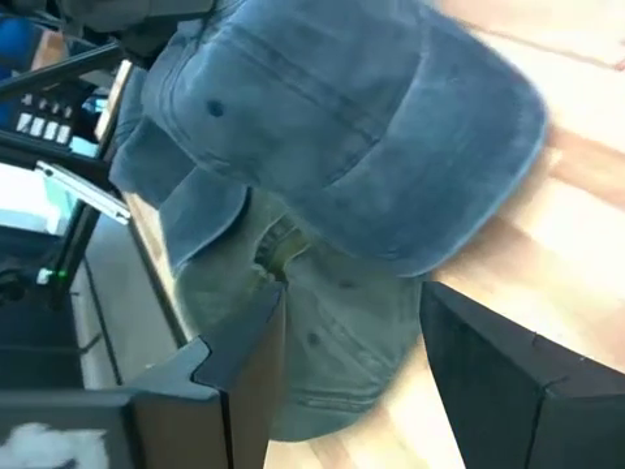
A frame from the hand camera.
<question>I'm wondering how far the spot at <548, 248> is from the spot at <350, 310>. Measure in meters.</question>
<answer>0.120 meters</answer>
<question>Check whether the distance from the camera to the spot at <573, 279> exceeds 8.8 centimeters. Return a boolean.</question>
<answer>true</answer>
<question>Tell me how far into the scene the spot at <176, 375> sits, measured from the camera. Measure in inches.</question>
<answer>2.4 inches</answer>
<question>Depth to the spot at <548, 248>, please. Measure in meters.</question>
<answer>0.213 meters</answer>
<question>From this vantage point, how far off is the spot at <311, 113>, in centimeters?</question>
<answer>19.6 centimeters</answer>
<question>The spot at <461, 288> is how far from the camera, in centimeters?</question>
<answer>24.3 centimeters</answer>
